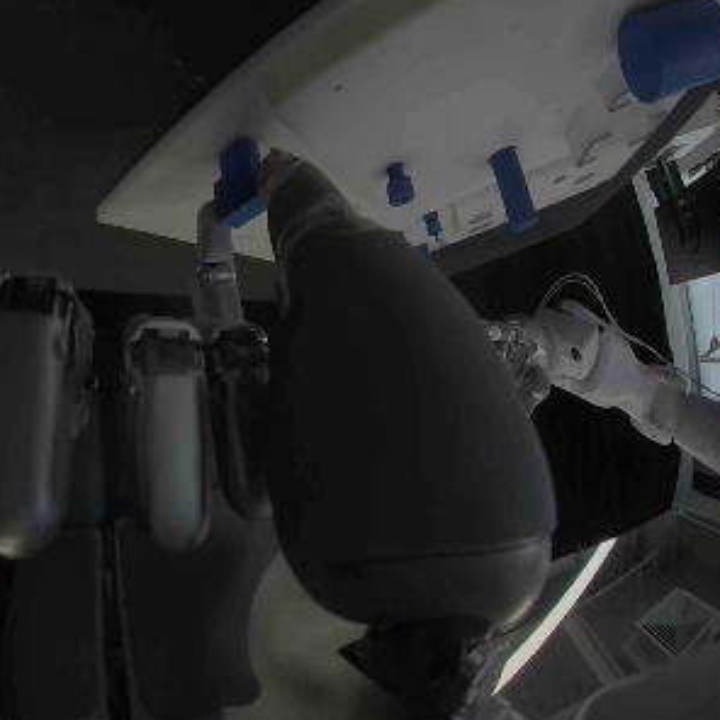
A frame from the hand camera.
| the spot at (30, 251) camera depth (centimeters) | 12.7 |
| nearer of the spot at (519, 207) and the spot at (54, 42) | spot at (54, 42) |
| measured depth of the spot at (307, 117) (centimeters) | 9.9 |
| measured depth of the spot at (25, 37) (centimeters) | 3.8 |
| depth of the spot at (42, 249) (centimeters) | 13.1 |
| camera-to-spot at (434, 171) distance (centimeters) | 16.8 |
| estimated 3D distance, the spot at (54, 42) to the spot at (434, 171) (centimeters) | 17.7 |
